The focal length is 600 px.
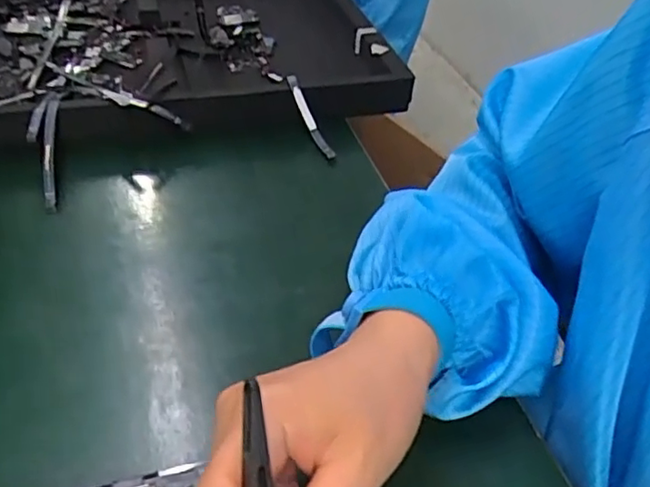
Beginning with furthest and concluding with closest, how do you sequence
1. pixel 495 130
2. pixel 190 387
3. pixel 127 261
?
pixel 127 261 > pixel 495 130 > pixel 190 387

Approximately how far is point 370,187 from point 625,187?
0.773 ft

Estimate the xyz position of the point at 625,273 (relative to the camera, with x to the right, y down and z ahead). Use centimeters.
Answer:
(12.9, 1.3, 26.0)

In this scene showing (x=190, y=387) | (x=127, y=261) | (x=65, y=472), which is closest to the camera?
(x=65, y=472)

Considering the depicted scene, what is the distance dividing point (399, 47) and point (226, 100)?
60.4 centimetres

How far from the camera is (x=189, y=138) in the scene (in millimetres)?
480

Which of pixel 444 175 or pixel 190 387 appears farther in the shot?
pixel 444 175

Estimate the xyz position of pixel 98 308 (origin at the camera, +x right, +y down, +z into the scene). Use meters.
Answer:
(-0.139, 0.040, 0.372)

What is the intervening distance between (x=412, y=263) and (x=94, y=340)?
19.1cm

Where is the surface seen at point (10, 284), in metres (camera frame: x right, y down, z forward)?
(-0.194, 0.026, 0.373)

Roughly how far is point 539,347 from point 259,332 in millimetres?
157

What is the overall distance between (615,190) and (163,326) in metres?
0.25

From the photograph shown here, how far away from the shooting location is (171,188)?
46.2 cm

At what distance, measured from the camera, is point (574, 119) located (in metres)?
0.30

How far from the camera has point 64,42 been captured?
1.949 ft

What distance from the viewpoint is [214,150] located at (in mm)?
481

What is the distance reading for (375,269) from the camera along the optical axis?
339mm

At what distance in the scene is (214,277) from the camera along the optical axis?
0.39 metres

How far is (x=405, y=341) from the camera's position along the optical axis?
0.885 ft

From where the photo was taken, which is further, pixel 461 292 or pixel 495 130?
pixel 495 130

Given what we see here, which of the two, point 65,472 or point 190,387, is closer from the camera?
point 65,472

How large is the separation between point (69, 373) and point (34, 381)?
0.060ft

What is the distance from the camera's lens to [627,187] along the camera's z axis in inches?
10.13
